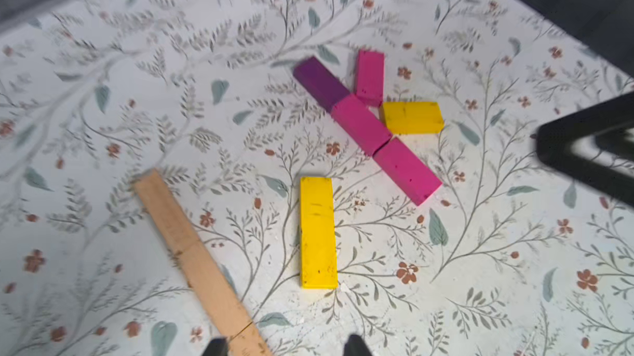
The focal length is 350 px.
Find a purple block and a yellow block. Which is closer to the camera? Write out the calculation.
Purple block: at (312, 74), depth ≈ 36.7 cm
Yellow block: at (319, 256), depth ≈ 28.9 cm
Comparison: 28.9 < 36.7
Closer: yellow block
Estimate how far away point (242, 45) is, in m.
0.397
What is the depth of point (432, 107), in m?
0.360
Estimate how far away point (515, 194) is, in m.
0.340
